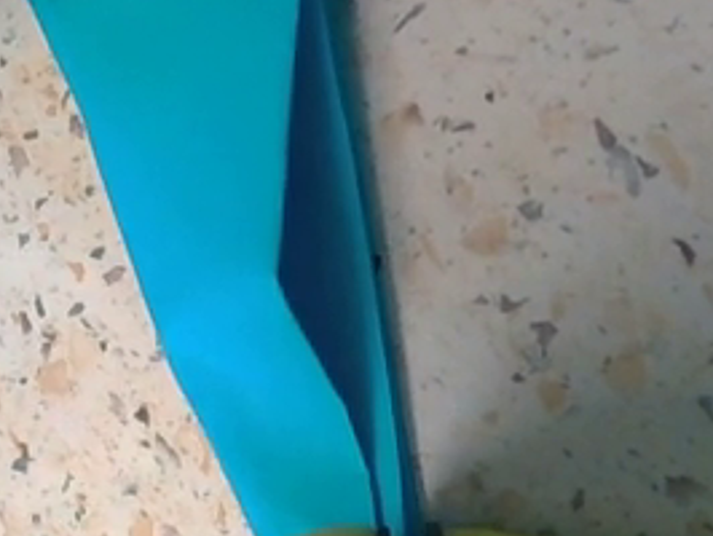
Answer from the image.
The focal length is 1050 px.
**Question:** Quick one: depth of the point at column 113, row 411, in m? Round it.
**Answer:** 0.12 m

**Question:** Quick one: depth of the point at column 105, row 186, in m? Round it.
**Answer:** 0.11 m

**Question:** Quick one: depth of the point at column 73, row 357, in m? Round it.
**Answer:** 0.12 m

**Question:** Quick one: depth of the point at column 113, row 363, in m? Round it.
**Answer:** 0.12 m

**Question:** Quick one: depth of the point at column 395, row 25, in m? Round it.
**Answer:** 0.10 m

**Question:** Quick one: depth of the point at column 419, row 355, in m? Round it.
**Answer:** 0.10 m

